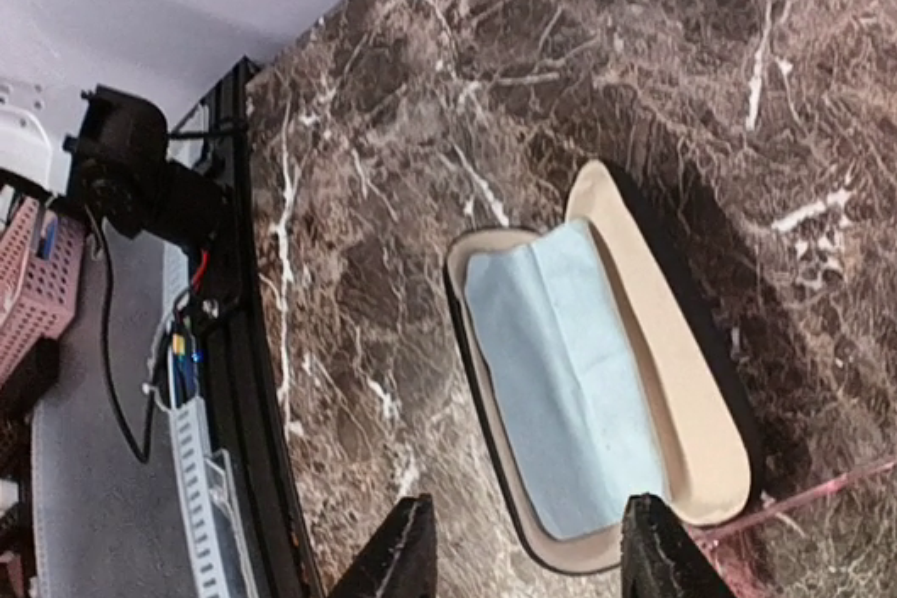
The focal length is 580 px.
Q: how far till the fingertips are even with the light blue cloth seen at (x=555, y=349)
I need it in centimetres.
A: 14.5 cm
Q: Tell the distance of the fingers tips to the case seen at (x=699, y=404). I need it in centimetres.
A: 12.2 cm
Q: Is the light blue cloth located at the right of the gripper, in this picture? Yes or no?
A: yes
